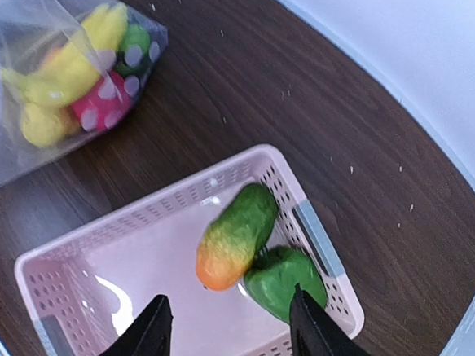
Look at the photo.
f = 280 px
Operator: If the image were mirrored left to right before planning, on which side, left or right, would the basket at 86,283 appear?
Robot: Right.
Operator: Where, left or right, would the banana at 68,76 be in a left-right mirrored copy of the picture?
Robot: Right.
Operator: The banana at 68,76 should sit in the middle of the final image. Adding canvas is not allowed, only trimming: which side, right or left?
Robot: Right.
